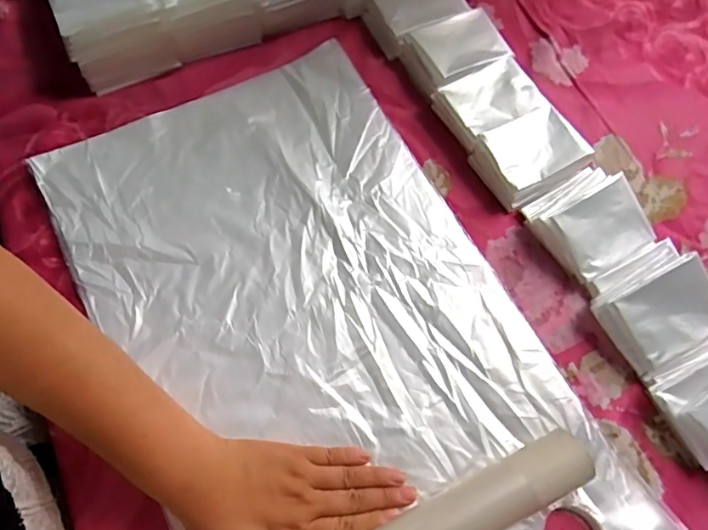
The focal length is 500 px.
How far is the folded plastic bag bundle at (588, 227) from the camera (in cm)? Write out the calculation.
Opposite edges: (542, 244), (631, 187)
Real size ≈ 9.0 cm
Size in pixels = √((631 − 542)² + (244 − 187)²) = 106 px
Distance from the camera = focal length × real size / size in pixels = 500 × 9.0 / 106 = 42.5 cm
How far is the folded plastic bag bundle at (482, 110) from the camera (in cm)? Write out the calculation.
Opposite edges: (447, 127), (526, 74)
Real size ≈ 9.1 cm
Size in pixels = √((526 − 447)² + (127 − 74)²) = 95 px
Distance from the camera = focal length × real size / size in pixels = 500 × 9.1 / 95 = 47.9 cm
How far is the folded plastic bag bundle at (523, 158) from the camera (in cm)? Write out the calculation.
Opposite edges: (484, 183), (571, 124)
Real size ≈ 9.4 cm
Size in pixels = √((571 − 484)² + (183 − 124)²) = 105 px
Distance from the camera = focal length × real size / size in pixels = 500 × 9.4 / 105 = 44.8 cm
